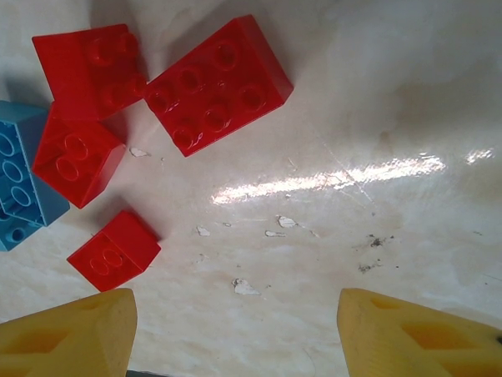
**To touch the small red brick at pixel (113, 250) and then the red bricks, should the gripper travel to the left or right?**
right

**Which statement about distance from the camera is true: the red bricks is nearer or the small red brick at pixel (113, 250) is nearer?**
the red bricks is nearer

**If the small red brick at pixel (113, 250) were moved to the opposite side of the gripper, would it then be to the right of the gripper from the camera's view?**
yes

